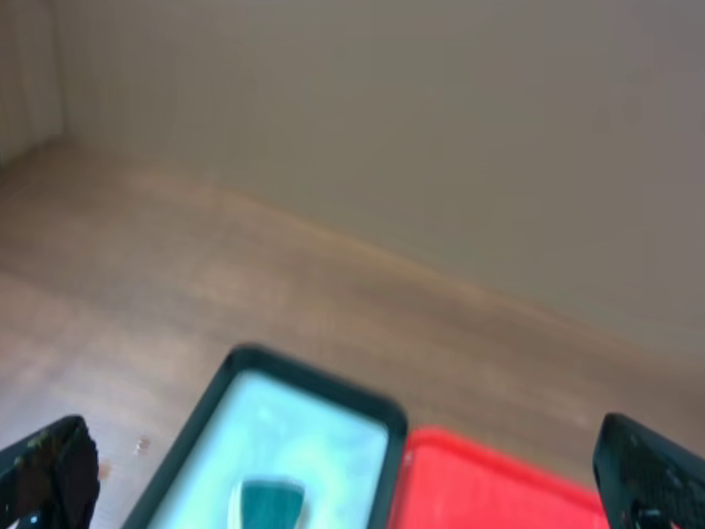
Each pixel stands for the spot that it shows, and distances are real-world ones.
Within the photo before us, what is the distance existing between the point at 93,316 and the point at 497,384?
18.12 inches

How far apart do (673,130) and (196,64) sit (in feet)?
1.838

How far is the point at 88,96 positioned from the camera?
2.316 ft

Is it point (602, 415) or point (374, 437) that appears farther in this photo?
point (602, 415)

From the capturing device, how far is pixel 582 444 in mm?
560

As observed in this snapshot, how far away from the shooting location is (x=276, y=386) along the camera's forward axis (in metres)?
0.514

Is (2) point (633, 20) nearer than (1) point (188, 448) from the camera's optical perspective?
No

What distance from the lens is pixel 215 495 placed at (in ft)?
1.385

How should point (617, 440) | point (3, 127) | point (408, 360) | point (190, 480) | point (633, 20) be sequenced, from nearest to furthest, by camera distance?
point (617, 440) < point (190, 480) < point (633, 20) < point (408, 360) < point (3, 127)

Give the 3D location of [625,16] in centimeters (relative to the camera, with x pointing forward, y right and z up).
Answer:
(48.3, 26.4, 24.0)

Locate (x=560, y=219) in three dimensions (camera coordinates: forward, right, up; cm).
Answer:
(63.1, 26.2, 5.6)

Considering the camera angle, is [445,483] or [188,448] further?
[445,483]

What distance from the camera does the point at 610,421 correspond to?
0.303 ft

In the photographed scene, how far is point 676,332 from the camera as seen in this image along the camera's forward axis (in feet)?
2.245

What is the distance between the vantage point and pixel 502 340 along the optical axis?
0.655 m

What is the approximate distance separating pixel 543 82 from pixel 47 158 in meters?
0.661

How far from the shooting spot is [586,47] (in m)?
0.507

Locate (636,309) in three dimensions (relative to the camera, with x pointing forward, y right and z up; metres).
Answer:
(0.679, 0.385, -0.061)

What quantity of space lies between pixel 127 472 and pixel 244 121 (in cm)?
44.5

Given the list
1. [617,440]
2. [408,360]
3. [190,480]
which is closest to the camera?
[617,440]

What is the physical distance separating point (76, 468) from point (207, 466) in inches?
15.13

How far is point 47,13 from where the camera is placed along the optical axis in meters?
0.645

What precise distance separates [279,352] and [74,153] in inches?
17.78
